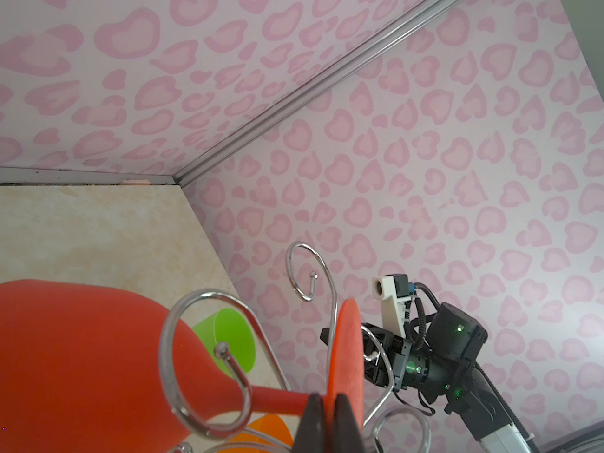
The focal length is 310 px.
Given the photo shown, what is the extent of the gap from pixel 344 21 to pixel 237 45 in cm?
22.2

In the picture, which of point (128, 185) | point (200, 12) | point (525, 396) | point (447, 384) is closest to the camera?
point (200, 12)

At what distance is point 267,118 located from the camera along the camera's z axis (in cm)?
76.0

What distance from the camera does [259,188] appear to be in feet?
2.671

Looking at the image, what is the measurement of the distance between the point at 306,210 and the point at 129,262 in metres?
0.405

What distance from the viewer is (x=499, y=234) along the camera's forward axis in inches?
28.18

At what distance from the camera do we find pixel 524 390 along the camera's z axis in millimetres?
736

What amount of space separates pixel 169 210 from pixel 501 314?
81.6cm

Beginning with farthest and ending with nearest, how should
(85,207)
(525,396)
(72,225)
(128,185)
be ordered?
(525,396) > (128,185) > (85,207) > (72,225)

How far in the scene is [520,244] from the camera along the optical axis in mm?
709

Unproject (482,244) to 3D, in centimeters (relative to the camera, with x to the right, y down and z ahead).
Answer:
(44.2, 4.2, 72.6)

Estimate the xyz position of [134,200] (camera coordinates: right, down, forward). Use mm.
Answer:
(-315, -46, 622)

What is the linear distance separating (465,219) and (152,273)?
68.3 cm

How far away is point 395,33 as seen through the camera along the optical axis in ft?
2.243

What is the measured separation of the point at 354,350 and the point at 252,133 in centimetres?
71.6

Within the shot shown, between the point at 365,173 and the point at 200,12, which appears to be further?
the point at 365,173

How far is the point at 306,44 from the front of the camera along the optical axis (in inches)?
23.03

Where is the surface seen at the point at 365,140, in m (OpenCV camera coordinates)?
(0.155, -0.195, 0.749)

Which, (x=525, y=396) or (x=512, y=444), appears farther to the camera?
(x=525, y=396)

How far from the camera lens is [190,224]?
746 mm

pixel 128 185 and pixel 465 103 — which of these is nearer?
pixel 128 185

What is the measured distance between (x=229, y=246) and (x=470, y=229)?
0.613m

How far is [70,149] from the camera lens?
50.1cm
